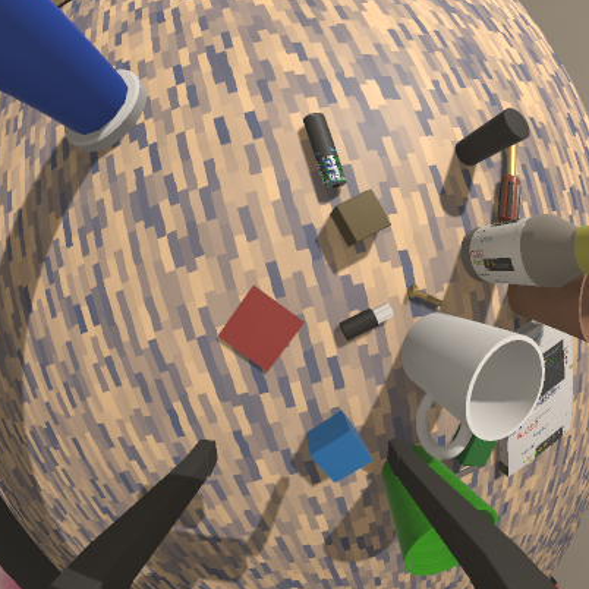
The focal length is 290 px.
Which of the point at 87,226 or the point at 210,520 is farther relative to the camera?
the point at 210,520

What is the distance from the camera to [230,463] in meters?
0.241

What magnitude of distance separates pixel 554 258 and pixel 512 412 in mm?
108

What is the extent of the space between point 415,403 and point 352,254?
0.149 m

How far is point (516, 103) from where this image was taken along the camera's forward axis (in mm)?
229

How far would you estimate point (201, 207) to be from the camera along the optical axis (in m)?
0.228

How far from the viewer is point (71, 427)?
9.22 inches

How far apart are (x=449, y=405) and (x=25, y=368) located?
16.37 inches

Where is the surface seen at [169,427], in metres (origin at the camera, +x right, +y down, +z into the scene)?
(-0.119, 0.121, 0.237)

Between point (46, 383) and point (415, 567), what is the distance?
0.402 meters

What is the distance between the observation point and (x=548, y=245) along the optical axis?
134mm

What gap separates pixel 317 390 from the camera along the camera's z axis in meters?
0.240

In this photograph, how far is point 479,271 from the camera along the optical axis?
21.7cm

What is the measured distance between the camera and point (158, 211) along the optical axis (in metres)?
0.227

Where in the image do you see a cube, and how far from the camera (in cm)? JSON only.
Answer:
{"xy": [359, 217], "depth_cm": 20.2}

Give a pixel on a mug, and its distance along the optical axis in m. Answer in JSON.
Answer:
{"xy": [454, 369], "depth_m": 0.155}

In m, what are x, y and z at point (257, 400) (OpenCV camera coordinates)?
(-0.032, 0.091, 0.238)

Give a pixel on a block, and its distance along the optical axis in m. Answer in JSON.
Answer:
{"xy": [337, 447], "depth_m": 0.204}

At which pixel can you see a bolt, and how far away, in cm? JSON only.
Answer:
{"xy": [422, 295], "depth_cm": 22.9}

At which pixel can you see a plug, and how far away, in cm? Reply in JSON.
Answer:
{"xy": [365, 321], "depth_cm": 22.4}

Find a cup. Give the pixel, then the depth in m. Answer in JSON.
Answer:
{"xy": [418, 526], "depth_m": 0.144}
